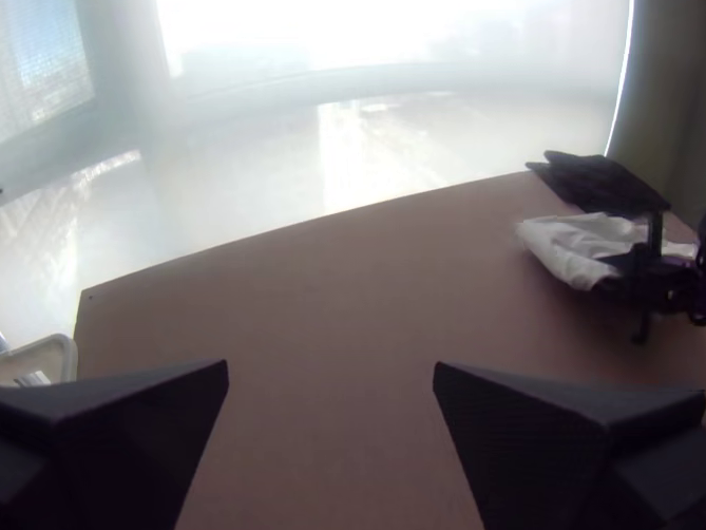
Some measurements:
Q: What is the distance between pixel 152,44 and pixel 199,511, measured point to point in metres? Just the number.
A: 0.626
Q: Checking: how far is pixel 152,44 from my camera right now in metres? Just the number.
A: 0.431
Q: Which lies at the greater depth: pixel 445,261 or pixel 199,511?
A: pixel 445,261
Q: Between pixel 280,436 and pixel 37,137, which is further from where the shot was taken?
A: pixel 37,137
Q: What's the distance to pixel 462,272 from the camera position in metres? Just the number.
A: 0.487
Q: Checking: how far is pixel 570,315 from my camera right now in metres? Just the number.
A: 0.422
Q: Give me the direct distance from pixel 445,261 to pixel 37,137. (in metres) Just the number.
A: 0.709
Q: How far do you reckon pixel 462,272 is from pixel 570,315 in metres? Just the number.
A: 0.164
